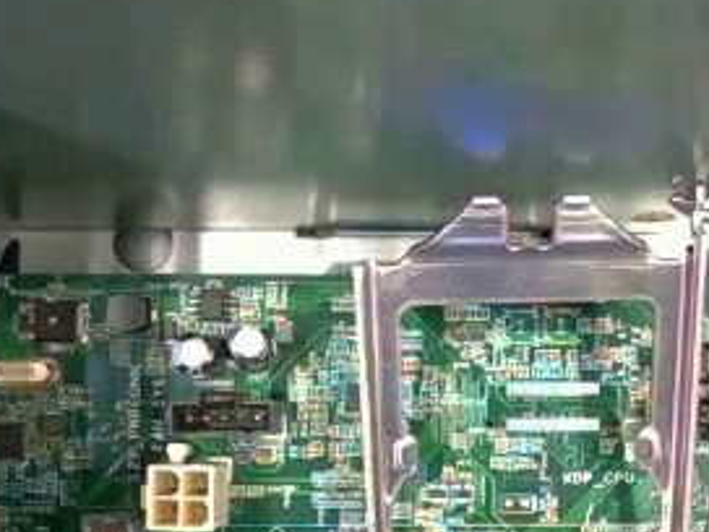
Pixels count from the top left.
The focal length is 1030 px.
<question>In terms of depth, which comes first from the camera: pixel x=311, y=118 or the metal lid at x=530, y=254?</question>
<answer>pixel x=311, y=118</answer>
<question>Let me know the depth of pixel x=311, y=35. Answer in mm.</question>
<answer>about 89 mm</answer>
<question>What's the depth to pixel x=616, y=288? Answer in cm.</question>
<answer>about 14.1 cm</answer>
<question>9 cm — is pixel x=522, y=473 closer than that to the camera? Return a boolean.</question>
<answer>false</answer>
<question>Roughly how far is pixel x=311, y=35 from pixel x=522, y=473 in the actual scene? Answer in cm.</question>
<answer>about 9.3 cm</answer>
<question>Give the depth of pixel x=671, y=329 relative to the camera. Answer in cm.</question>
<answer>about 14.2 cm</answer>
